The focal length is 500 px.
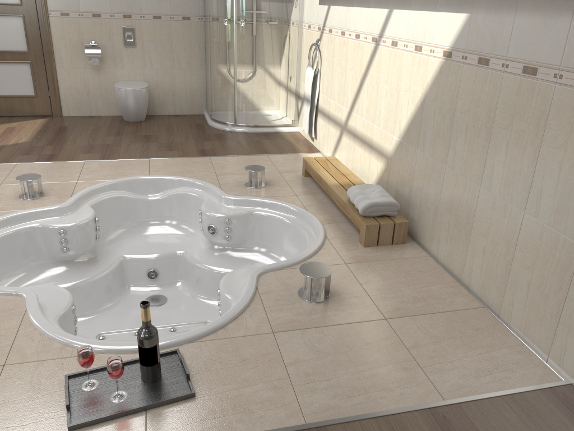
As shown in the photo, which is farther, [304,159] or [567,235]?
[304,159]

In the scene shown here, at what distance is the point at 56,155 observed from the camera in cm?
412

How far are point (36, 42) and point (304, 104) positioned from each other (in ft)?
9.26

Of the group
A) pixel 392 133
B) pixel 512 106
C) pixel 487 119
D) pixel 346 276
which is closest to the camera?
pixel 512 106

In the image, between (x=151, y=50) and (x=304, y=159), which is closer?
(x=304, y=159)

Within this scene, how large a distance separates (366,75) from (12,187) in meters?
2.56

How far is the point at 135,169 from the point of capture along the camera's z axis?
3864mm

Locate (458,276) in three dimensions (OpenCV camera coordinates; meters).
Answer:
(0.86, 0.31, 2.50)

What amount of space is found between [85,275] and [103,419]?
5.72 ft

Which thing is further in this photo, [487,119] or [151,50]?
[151,50]

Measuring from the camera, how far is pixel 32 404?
163 centimetres

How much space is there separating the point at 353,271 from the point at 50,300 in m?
1.45

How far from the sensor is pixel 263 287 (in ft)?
7.72

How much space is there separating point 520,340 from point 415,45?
5.39 ft

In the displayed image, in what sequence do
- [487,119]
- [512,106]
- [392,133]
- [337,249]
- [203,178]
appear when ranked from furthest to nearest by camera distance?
[203,178] > [392,133] > [337,249] > [487,119] > [512,106]

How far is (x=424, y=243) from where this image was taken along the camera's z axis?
9.20 ft

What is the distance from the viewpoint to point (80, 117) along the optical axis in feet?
17.8

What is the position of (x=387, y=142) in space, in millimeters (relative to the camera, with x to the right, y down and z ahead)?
(642, -466, 3190)

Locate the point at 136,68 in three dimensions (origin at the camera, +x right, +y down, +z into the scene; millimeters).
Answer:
(-1641, -1598, 5419)

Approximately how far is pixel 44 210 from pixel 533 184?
106 inches

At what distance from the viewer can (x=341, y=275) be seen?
8.16 feet

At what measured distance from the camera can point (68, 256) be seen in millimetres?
3128

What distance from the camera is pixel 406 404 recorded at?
170cm
